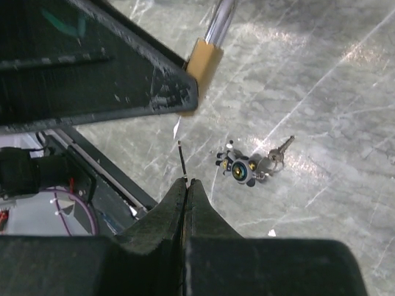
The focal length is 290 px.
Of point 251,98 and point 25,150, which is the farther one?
point 25,150

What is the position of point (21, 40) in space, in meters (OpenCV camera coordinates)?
(-0.066, -0.040, 0.107)

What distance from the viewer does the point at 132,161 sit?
45.8 centimetres

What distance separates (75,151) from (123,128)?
6.45 inches

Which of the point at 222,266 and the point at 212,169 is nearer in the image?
the point at 222,266

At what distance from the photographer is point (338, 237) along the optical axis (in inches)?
10.47

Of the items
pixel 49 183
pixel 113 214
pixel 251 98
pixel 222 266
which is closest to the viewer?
pixel 222 266

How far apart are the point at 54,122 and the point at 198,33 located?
281mm

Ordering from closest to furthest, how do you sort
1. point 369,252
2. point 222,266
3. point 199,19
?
1. point 222,266
2. point 369,252
3. point 199,19

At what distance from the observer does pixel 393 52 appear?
227 mm

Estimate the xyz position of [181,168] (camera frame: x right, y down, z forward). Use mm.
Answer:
(-22, 27, 389)

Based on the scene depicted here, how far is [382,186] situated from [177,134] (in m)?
0.241

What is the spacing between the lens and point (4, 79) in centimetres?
11.0

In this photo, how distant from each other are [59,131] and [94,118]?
0.570 m

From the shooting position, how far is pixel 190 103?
0.371 ft

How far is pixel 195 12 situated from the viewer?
0.352 metres

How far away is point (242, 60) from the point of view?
1.038ft

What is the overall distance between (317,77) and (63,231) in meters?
0.602

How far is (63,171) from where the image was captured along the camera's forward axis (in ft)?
1.833

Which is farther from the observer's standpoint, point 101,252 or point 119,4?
point 119,4

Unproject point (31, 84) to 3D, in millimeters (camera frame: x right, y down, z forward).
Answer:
(-64, -25, 111)

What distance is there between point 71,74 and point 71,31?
0.016 metres

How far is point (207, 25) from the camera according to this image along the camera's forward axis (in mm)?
342
